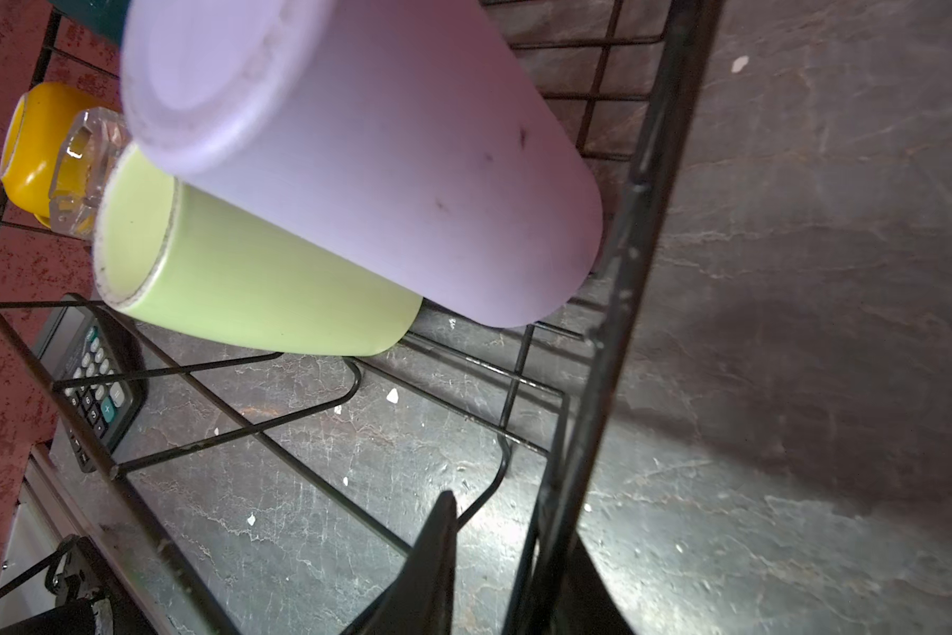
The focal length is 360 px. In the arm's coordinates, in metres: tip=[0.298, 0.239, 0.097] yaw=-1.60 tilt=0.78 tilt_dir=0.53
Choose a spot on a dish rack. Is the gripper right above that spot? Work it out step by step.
Dish rack: at (550, 552)
Where the gripper would land: (577, 454)
Gap right in the image ≈ 0.022 m, after correcting for the viewing angle (in raw pixels, the point is left of the landing spot)
Gap up in the image ≈ 0.003 m
Image right, in the arm's axes = (cos(yaw), sin(yaw)) = (cos(-1.60), sin(-1.60)) = (-0.029, -1.000)
Image up, in the arm's axes = (-sin(yaw), cos(yaw)) = (1.000, -0.029)
Move = gap right * image right + gap up * image up = 0.022 * (-0.029, -1.000) + 0.003 * (1.000, -0.029) = (0.002, -0.022) m
New position = tip + move = (0.298, 0.239) + (0.002, -0.022) = (0.300, 0.217) m
Distance to move = sqrt(0.002^2 + (-0.022)^2) = 0.022 m
Lined up (within 0.02 m)? 0.022 >= 0.02, so no
